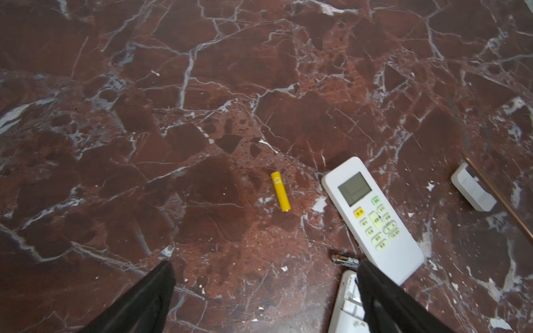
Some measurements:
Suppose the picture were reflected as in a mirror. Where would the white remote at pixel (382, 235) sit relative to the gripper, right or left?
Left

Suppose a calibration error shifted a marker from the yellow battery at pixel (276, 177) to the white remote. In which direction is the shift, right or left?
Right

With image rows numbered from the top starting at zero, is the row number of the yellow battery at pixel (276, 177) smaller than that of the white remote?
Yes

